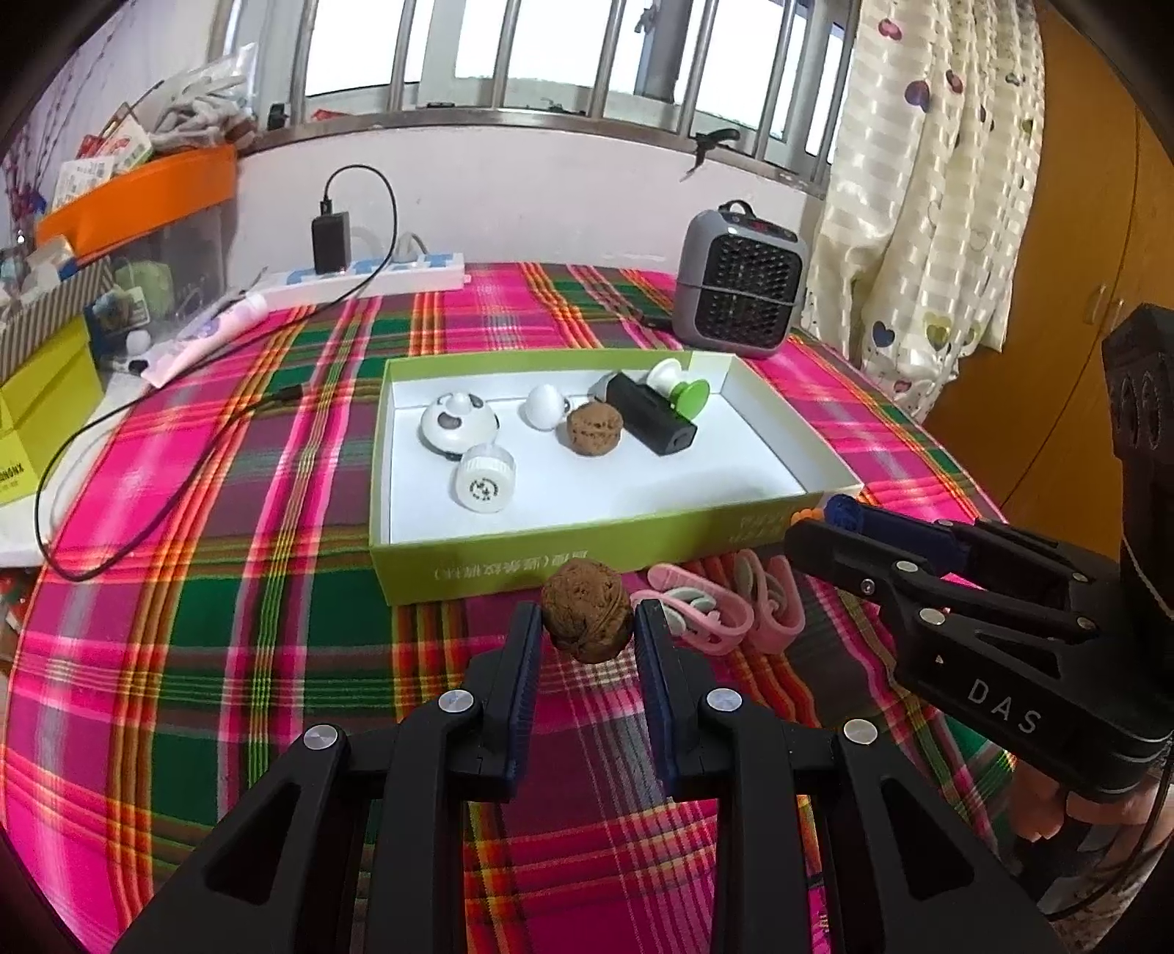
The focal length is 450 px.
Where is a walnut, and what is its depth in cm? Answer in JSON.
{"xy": [587, 621], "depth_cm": 10.9}
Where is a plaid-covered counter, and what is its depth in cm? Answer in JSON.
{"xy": [221, 587], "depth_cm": 15.3}
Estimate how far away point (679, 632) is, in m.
0.17
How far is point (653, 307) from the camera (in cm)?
46.8
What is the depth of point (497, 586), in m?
0.17
